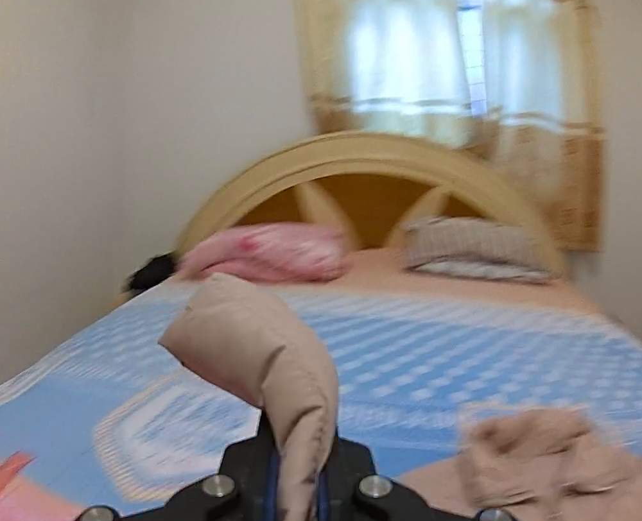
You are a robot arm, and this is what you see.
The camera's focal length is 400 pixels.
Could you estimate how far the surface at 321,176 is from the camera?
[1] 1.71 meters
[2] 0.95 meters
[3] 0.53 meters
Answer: [1] 1.71 meters
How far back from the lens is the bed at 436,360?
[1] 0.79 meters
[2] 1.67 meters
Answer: [1] 0.79 meters
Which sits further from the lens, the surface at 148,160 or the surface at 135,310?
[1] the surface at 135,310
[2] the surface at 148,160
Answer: [2] the surface at 148,160
